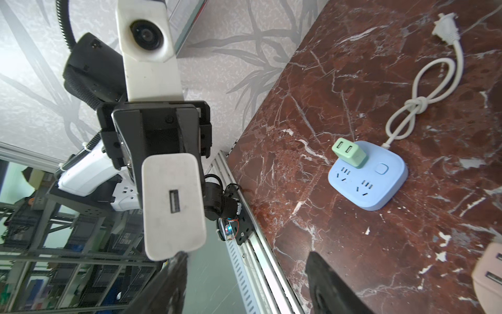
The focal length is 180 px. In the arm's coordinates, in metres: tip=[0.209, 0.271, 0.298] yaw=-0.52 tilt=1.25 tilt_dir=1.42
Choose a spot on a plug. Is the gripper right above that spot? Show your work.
Plug: at (174, 207)
Where the gripper would land: (389, 279)
Error right in the image ≈ -0.018 m
Error up in the image ≈ 0.023 m
Image right, in the arm's axes = (cos(yaw), sin(yaw)) = (cos(-0.52), sin(-0.52)) = (0.868, -0.497)
Image up, in the arm's axes = (-sin(yaw), cos(yaw)) = (0.497, 0.868)
Move = error right × image right + error up × image up = -0.018 × (0.868, -0.497) + 0.023 × (0.497, 0.868) = (-0.004, 0.029) m
Target = tip + move = (0.209, 0.271) + (-0.004, 0.029) = (0.205, 0.300) m
Length of the move = √((-0.004)² + 0.029²) = 0.029 m
Lined up (within 0.02 m)? 0.029 ≥ 0.02, so no
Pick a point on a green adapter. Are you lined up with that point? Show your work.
Green adapter: at (349, 152)
Where the gripper would land: (389, 279)
Error right in the image ≈ 0.029 m, after correcting for the viewing angle (in raw pixels, the point is left of the landing spot)
Error up in the image ≈ 0.162 m
Image right, in the arm's axes = (cos(yaw), sin(yaw)) = (cos(-0.52), sin(-0.52)) = (0.868, -0.497)
Image up, in the arm's axes = (-sin(yaw), cos(yaw)) = (0.497, 0.868)
Move = error right × image right + error up × image up = 0.029 × (0.868, -0.497) + 0.162 × (0.497, 0.868) = (0.106, 0.126) m
Target = tip + move = (0.209, 0.271) + (0.106, 0.126) = (0.315, 0.397) m
Length of the move = √(0.106² + 0.126²) = 0.165 m
Lined up (within 0.02 m)? 0.165 ≥ 0.02, so no
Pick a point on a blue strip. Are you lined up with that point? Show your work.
Blue strip: at (380, 187)
Where the gripper would land: (389, 279)
Error right in the image ≈ 0.042 m, after correcting for the viewing angle (in raw pixels, the point is left of the landing spot)
Error up in the image ≈ 0.113 m
Image right, in the arm's axes = (cos(yaw), sin(yaw)) = (cos(-0.52), sin(-0.52)) = (0.868, -0.497)
Image up, in the arm's axes = (-sin(yaw), cos(yaw)) = (0.497, 0.868)
Move = error right × image right + error up × image up = 0.042 × (0.868, -0.497) + 0.113 × (0.497, 0.868) = (0.093, 0.077) m
Target = tip + move = (0.209, 0.271) + (0.093, 0.077) = (0.302, 0.348) m
Length of the move = √(0.093² + 0.077²) = 0.121 m
Lined up (within 0.02 m)? 0.121 ≥ 0.02, so no
